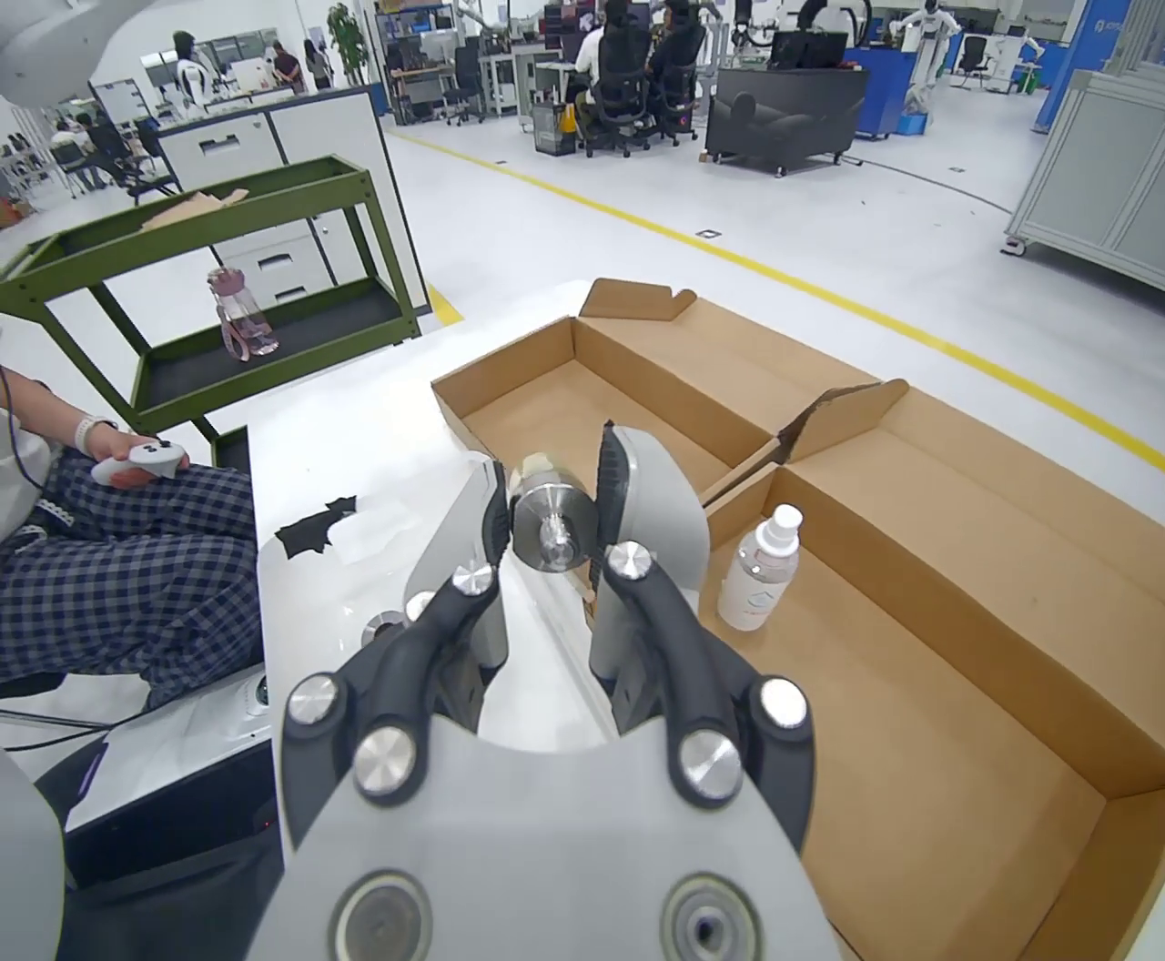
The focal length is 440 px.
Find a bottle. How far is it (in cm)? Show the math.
Pixel: (759, 573)
Edges: (734, 553), (791, 581)
Size in pixels = sqrt((791 - 734)^2 + (581 - 553)^2) = 64 px
Real size: about 4.1 cm
Depth = focal length * real size / size in pixels = 440 * 4.1 / 64 = 28.2 cm
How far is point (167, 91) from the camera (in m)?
4.157
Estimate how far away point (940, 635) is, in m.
0.304
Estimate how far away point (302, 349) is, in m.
1.069
